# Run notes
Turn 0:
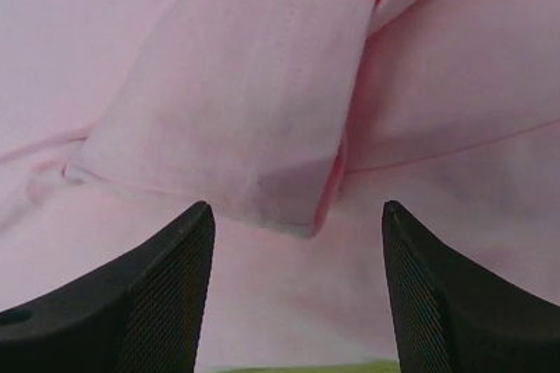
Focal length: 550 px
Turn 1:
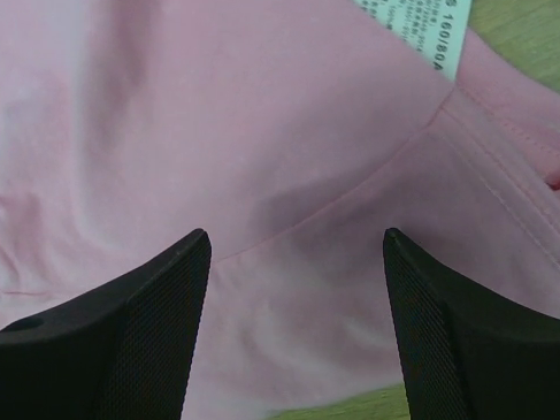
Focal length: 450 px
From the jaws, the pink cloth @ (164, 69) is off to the left as seen in the photo.
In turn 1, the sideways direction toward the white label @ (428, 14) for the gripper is right.
